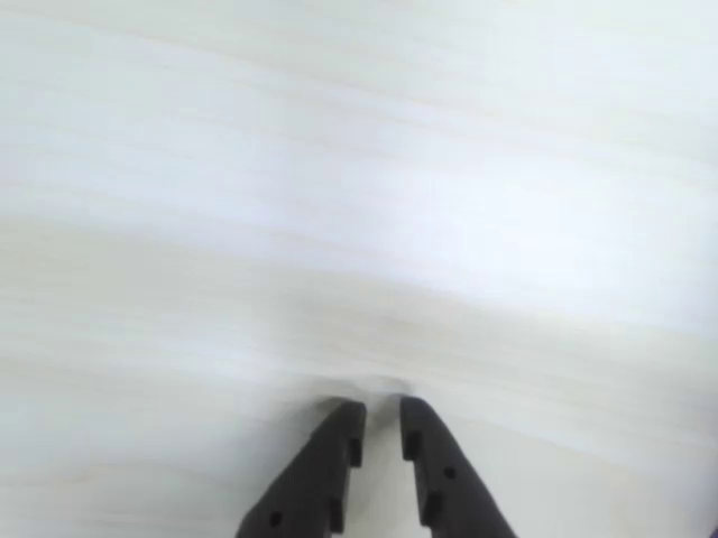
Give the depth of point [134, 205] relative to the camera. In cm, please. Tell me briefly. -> Point [134, 205] lies at roughly 12 centimetres from the camera.
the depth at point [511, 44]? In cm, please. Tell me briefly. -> Seen from the camera, point [511, 44] lies at a depth of 12 centimetres.
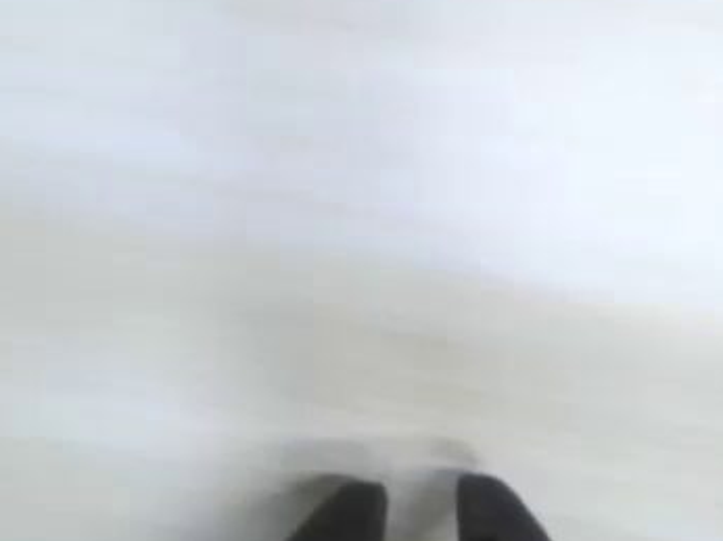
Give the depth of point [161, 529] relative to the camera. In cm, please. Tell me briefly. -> Point [161, 529] lies at roughly 12 centimetres from the camera.
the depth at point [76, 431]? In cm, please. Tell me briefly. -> Seen from the camera, point [76, 431] lies at a depth of 12 centimetres.
